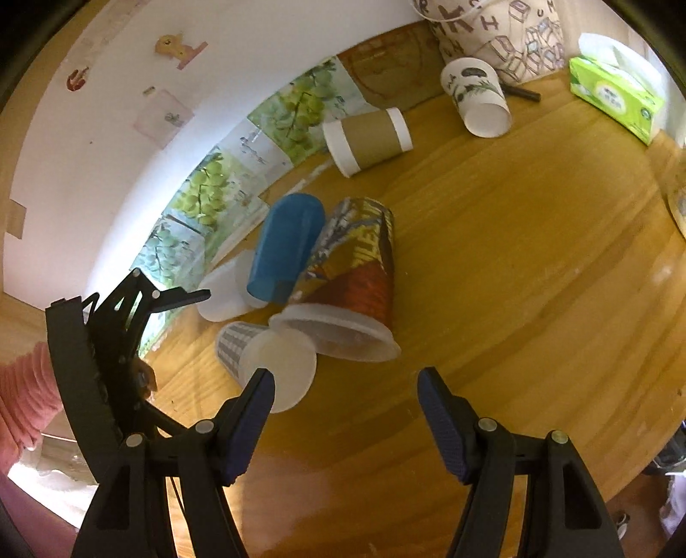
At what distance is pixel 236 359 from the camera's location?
19.0 centimetres

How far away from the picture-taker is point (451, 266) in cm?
19.8

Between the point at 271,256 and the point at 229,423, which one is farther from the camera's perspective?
the point at 271,256

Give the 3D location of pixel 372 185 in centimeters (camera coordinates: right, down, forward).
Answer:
(2.7, -12.6, 26.3)

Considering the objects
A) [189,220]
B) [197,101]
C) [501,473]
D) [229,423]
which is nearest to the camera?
[501,473]

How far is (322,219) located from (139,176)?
1.022ft

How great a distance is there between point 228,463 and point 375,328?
0.342 feet

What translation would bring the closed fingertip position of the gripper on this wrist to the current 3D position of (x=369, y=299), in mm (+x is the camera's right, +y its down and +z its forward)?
(12, -38, 25)

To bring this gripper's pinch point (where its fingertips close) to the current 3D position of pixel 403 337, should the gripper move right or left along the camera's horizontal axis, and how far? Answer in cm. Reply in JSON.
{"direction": "right", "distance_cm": 4.2}

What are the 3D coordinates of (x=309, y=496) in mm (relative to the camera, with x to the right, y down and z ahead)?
(-34, 175, 192)

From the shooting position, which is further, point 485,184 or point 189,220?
point 189,220

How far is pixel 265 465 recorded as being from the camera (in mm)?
223

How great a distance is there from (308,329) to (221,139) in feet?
1.025

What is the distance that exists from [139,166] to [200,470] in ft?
1.372

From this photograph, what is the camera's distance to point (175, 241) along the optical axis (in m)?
0.398

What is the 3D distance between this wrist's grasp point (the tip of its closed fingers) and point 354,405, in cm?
8.6

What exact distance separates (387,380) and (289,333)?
0.272 ft

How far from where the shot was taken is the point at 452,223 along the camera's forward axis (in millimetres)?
207

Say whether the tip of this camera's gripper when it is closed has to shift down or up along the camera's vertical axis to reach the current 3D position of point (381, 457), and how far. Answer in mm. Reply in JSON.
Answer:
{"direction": "down", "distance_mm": 82}

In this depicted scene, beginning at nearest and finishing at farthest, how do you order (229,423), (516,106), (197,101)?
(229,423) < (516,106) < (197,101)

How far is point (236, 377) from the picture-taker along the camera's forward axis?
0.190 m

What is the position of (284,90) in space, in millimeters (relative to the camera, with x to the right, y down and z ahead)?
(-86, -292, 270)

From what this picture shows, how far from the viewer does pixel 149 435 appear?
0.470 feet

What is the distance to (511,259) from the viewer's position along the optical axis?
0.573ft

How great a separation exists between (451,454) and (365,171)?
284 mm

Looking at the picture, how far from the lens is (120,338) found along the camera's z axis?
0.148 m

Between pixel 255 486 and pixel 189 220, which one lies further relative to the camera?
pixel 189 220
